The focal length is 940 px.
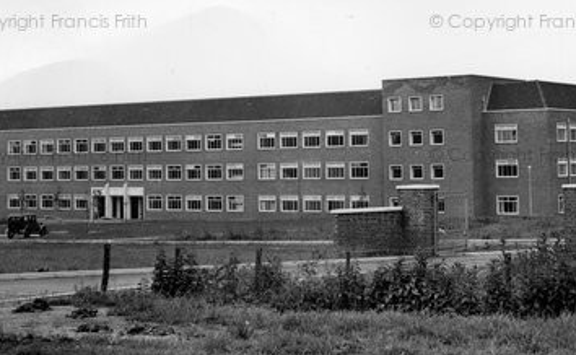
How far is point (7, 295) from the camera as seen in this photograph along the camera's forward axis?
2095 centimetres

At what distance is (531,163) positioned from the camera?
226 ft

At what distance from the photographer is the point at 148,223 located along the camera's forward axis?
74465 millimetres

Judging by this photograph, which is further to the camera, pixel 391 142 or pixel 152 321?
pixel 391 142

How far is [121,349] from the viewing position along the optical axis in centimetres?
1250

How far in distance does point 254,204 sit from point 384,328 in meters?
66.6

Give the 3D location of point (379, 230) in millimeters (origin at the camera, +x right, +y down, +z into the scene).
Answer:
(2699, 1551, 27556)

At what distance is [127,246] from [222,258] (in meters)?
13.0

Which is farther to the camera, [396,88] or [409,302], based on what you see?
[396,88]

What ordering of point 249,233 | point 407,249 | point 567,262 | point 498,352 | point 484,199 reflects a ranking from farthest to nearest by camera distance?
point 484,199, point 249,233, point 407,249, point 567,262, point 498,352

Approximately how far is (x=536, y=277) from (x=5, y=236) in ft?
168

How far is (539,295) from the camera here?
14.0 m

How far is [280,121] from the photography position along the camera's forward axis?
78.5 m

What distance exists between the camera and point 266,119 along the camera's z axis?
259ft

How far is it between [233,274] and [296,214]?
59.6 metres

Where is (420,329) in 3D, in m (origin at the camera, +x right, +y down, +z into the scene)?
(1.84, 2.10, 13.01)

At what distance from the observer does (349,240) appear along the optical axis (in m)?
27.6

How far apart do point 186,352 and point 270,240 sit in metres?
34.1

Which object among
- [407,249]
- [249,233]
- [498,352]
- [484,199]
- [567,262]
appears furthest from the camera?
[484,199]

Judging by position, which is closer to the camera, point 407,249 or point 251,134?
point 407,249

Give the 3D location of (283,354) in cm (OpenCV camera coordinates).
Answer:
(-5, 226, 1213)

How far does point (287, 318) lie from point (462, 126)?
57913mm

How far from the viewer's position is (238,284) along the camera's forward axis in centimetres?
1790
